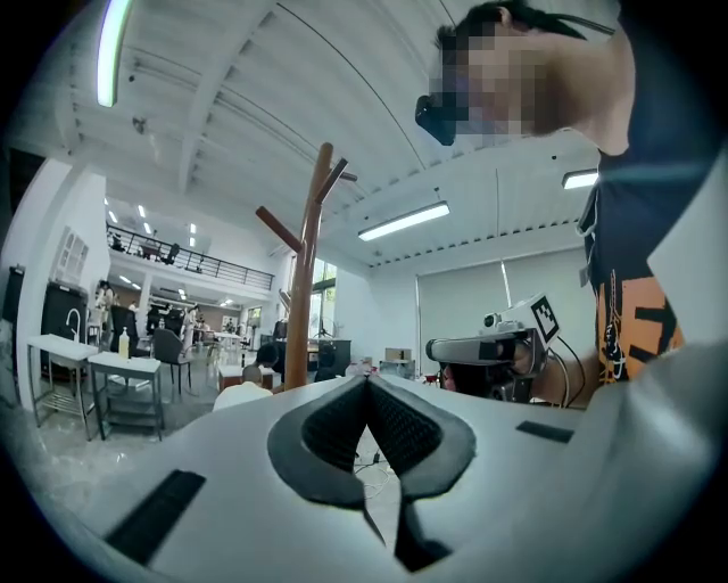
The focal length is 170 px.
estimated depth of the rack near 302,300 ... 0.8ft
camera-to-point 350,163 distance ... 5.0ft
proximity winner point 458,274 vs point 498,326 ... point 498,326
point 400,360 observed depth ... 9.5ft
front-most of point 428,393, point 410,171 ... point 428,393
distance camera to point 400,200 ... 6.6ft
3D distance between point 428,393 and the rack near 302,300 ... 0.7ft
